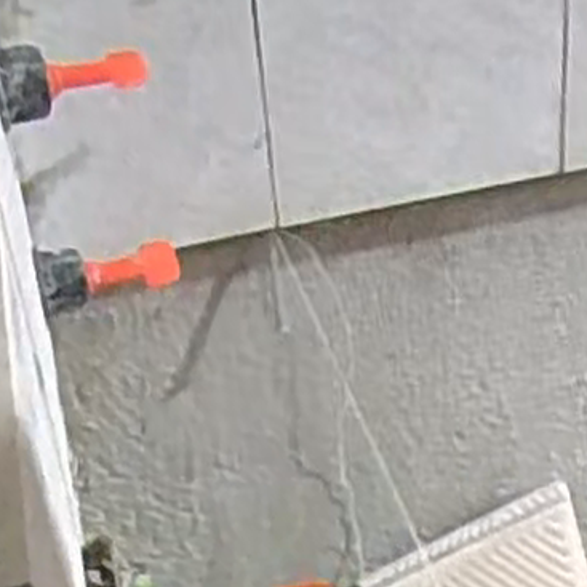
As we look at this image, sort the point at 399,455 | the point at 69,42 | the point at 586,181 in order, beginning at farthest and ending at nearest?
the point at 399,455 → the point at 586,181 → the point at 69,42

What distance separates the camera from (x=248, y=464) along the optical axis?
2.385ft

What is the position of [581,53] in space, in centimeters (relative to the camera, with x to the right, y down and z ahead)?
(14.2, -11.8, 61.5)

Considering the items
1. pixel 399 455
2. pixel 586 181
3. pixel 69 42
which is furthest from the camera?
pixel 399 455

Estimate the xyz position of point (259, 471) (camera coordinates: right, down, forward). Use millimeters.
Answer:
(-19, 101, 733)

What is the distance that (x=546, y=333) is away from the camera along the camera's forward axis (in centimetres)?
73.5

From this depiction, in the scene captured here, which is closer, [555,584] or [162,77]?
[162,77]

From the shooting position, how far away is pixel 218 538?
0.749m

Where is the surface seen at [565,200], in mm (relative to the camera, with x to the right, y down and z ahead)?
(147, -50, 679)

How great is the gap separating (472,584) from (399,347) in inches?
6.14

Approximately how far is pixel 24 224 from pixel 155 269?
0.067 meters

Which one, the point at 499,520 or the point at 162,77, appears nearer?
the point at 162,77

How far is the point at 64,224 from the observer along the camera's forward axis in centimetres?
59.0

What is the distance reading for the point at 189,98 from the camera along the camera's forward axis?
22.65 inches

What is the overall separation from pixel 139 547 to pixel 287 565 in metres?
0.094

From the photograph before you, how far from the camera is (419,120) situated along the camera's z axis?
0.610m

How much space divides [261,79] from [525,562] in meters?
0.360

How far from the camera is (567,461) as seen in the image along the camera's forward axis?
2.577 ft

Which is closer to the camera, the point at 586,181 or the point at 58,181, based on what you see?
the point at 58,181

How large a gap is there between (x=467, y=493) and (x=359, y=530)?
70 mm

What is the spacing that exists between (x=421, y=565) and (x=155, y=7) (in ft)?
1.208

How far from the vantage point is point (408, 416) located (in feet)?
2.438

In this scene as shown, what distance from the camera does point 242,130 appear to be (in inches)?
23.22
